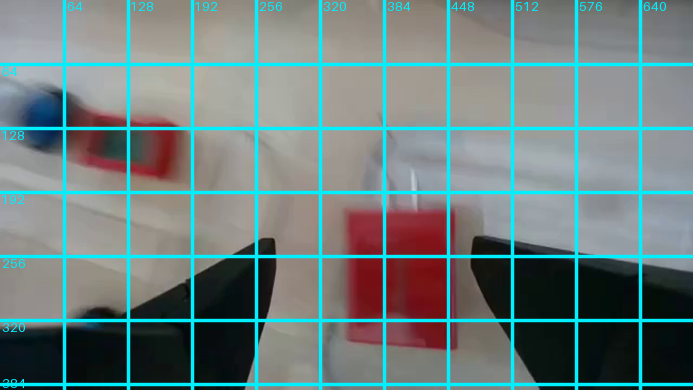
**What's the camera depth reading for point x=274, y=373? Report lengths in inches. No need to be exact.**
7 inches.

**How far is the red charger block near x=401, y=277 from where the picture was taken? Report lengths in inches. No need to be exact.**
6 inches.

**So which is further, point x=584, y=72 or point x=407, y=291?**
Point x=584, y=72.

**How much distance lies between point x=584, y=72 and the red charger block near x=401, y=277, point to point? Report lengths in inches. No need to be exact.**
5 inches.

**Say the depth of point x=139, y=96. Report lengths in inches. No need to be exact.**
9 inches.

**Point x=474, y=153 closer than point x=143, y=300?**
Yes.

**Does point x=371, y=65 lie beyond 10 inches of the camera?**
No.

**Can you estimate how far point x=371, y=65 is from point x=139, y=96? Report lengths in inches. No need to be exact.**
6 inches.

